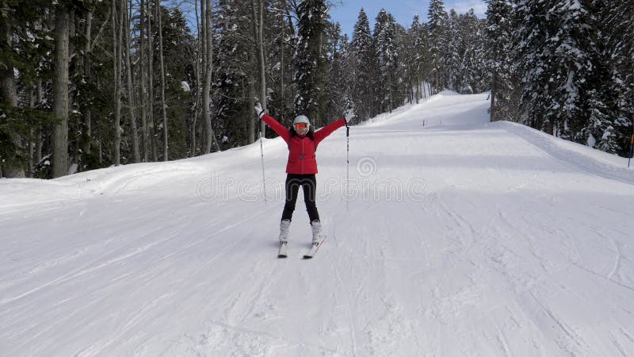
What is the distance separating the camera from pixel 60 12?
1137 centimetres

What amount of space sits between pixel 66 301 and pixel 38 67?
1216 centimetres

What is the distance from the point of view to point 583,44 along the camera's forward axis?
22.5 metres

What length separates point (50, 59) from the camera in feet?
43.5

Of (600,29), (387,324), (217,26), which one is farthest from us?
(217,26)

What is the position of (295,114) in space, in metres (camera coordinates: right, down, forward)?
(-1.91, -5.60, 33.09)

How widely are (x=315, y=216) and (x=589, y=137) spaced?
72.4 ft

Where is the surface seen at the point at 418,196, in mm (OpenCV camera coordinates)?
(2387, 421, 8906)

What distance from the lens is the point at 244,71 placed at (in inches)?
1110

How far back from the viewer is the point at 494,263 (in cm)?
455

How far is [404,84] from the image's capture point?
75.1m

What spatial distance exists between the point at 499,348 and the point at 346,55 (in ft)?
228

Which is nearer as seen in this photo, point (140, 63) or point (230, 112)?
point (140, 63)

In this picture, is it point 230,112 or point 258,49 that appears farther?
point 230,112

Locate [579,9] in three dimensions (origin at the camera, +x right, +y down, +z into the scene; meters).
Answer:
(14.84, -9.51, 21.30)

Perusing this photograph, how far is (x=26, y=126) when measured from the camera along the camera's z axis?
947cm

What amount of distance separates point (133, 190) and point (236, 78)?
910 inches

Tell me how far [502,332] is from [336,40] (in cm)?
5449

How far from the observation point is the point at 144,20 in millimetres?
23422

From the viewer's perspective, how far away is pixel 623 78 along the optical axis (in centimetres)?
2289

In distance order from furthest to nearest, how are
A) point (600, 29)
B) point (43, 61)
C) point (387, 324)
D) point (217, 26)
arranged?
point (217, 26), point (600, 29), point (43, 61), point (387, 324)

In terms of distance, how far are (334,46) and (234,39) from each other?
3057cm

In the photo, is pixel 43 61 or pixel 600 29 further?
pixel 600 29
